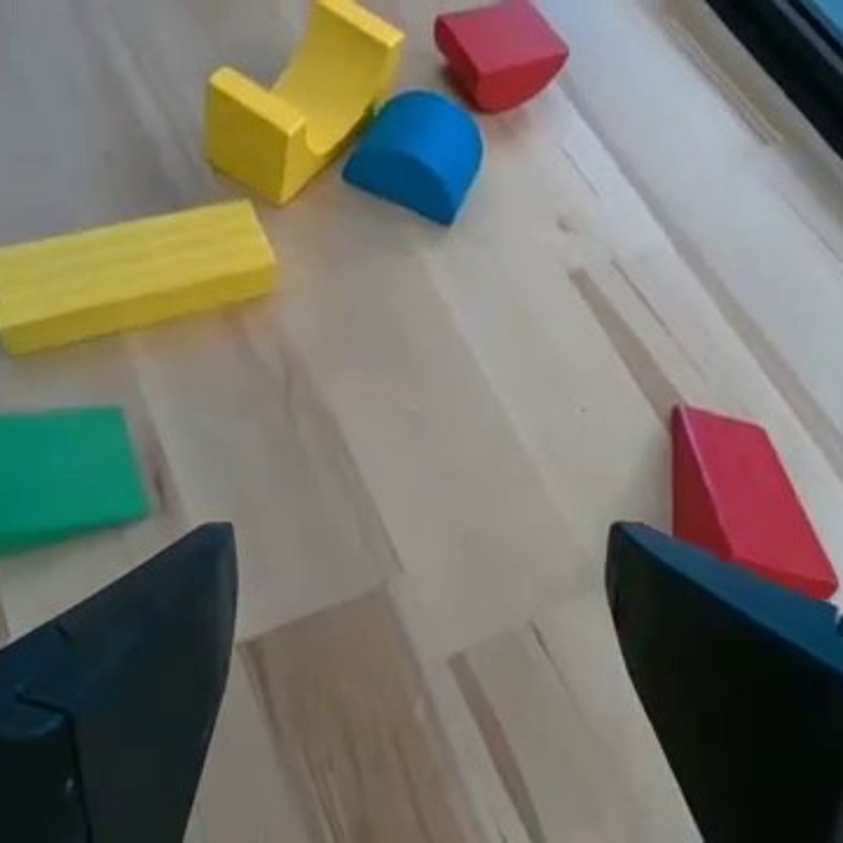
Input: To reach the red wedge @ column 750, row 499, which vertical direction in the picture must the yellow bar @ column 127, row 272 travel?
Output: Down.
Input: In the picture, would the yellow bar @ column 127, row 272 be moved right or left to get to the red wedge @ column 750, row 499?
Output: Right.
